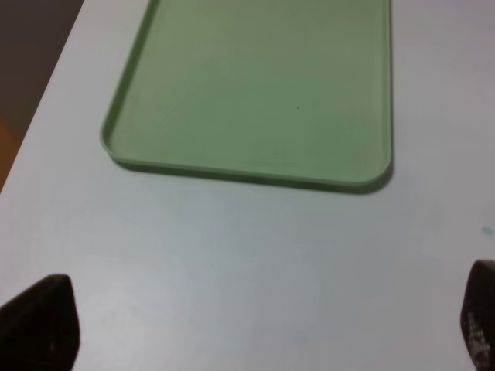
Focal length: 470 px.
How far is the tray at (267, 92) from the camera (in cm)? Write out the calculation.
Physical size ≈ 26.9 cm
Opposite edges: (114, 95), (390, 95)
Size in the image = 390 - 114 = 276 px
Distance = focal length * physical size / size in the image = 470 * 26.9 / 276 = 45.8 cm
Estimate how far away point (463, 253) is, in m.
0.376
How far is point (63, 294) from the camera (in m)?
0.102
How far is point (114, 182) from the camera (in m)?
0.419
